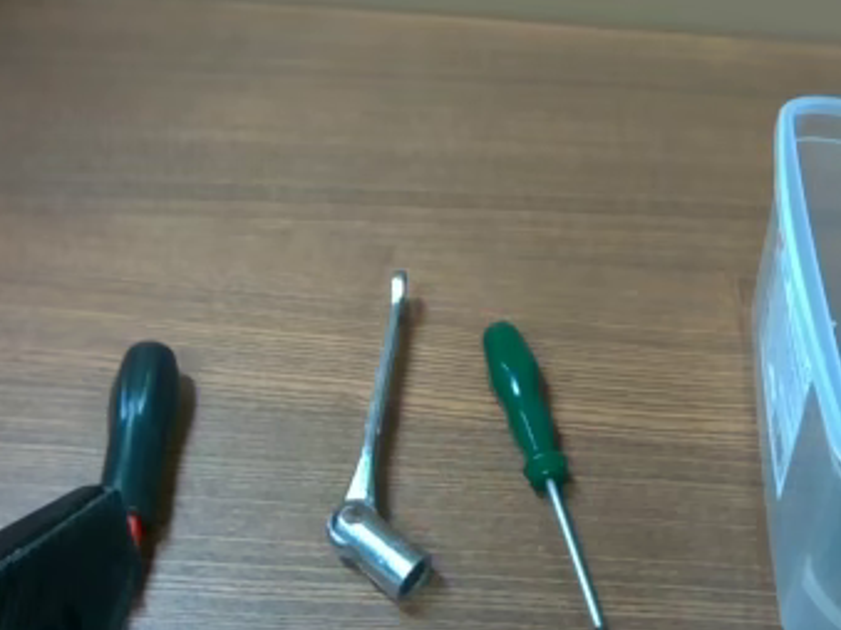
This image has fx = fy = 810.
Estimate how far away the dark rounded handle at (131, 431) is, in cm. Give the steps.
Actual size ≈ 2.0 cm
Opposite edges: (109, 429), (170, 437)
Size in the image = √((170 − 109)² + (437 − 429)²) = 62 px
Distance from the camera = focal length × actual size ÷ size in the image = 810 × 2.0 ÷ 62 = 26.1 cm
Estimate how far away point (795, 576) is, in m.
0.23
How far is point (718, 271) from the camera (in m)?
0.38
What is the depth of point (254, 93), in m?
0.50
